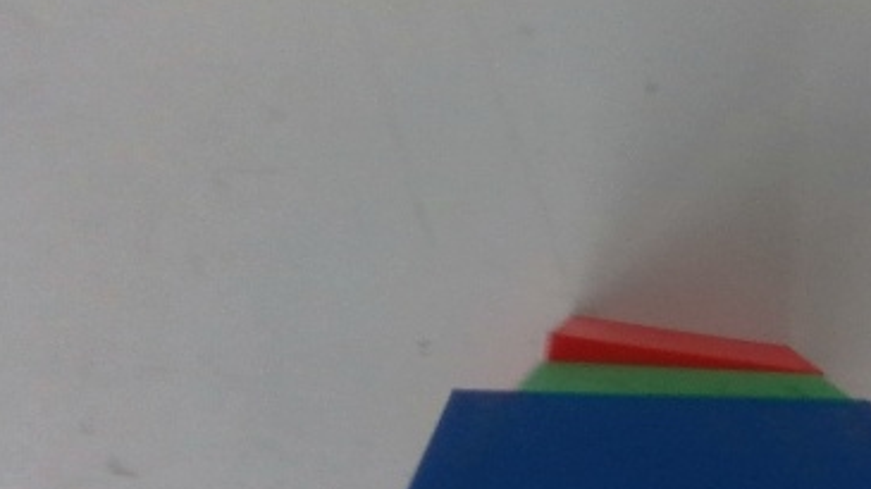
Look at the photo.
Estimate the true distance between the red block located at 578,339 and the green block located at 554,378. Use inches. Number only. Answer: 0.7
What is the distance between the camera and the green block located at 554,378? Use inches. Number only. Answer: 8.1
